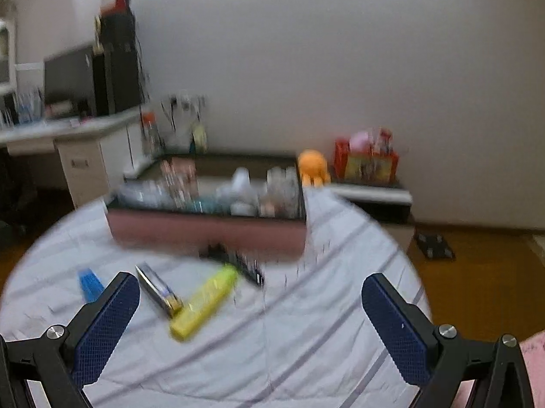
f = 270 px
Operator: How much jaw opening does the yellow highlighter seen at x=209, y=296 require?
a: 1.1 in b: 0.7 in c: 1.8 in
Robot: a
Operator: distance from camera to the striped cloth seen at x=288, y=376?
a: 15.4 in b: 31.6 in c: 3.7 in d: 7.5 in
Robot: d
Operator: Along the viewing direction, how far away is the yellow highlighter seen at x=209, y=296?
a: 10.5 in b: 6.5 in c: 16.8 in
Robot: a
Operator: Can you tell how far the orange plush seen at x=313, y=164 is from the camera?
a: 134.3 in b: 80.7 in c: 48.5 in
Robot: c
